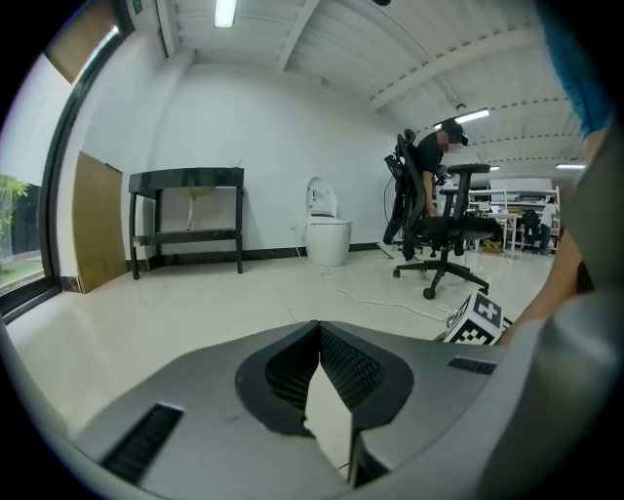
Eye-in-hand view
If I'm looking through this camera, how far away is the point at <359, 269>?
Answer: About 133.3cm
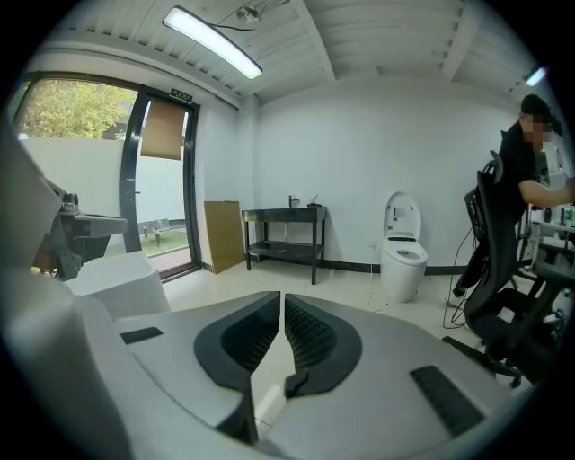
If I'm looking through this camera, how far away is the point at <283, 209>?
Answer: About 145.2cm
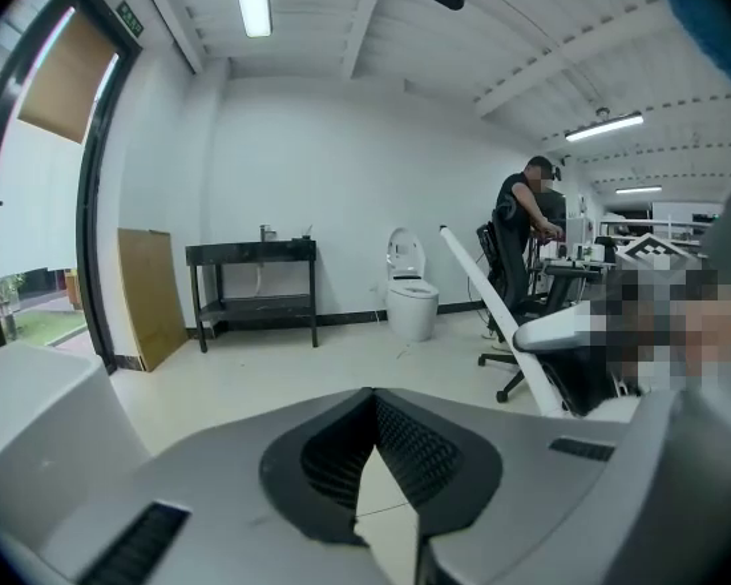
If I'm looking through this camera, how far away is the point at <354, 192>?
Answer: About 187.9cm
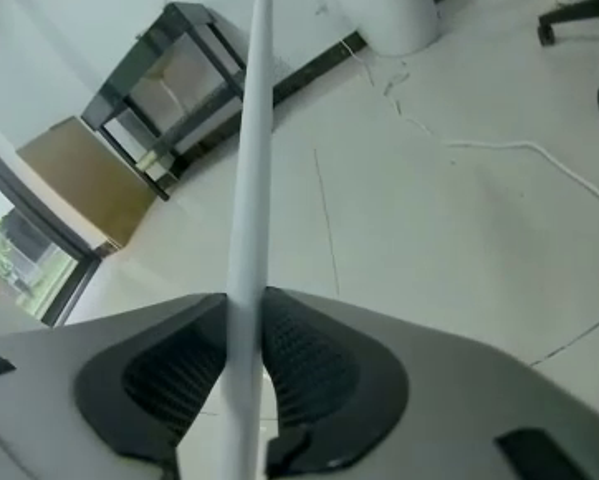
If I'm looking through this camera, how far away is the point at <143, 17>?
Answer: About 100.9cm
